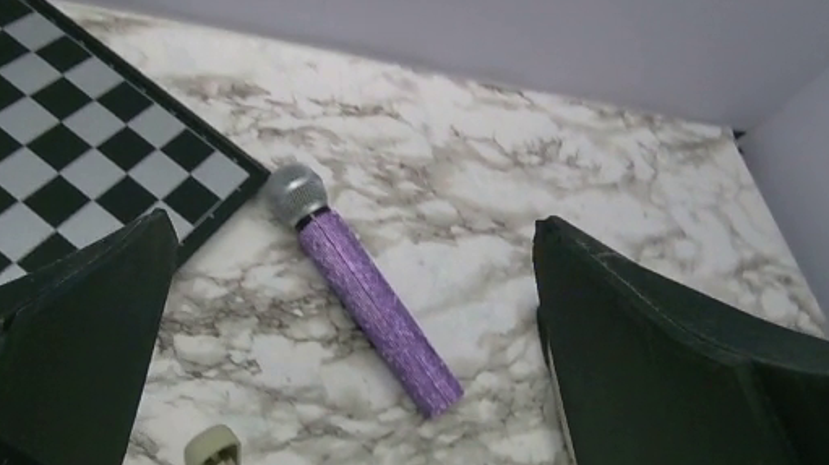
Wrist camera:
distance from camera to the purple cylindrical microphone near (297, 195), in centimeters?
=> Approx. 53.4cm
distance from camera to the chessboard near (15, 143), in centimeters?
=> Approx. 49.6cm
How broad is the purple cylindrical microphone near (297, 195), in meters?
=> Approx. 0.038m
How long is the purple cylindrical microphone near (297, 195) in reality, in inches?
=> Approx. 9.2in
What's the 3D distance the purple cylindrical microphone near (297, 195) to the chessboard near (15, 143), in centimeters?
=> Approx. 22.5cm
